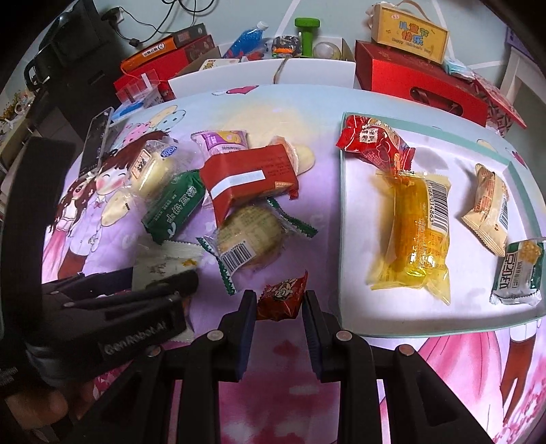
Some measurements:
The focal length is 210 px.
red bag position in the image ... (374, 140)
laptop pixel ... No laptop in view
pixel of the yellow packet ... (411, 236)
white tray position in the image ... (355, 273)
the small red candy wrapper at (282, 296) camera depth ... 11 cm
